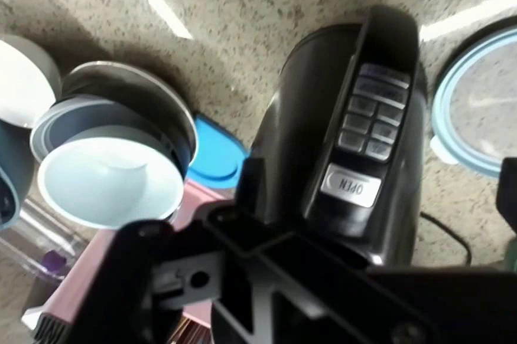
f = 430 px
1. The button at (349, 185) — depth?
~9.3 in
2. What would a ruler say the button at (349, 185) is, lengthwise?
~1.2 in
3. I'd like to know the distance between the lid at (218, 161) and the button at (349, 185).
~14.6 in
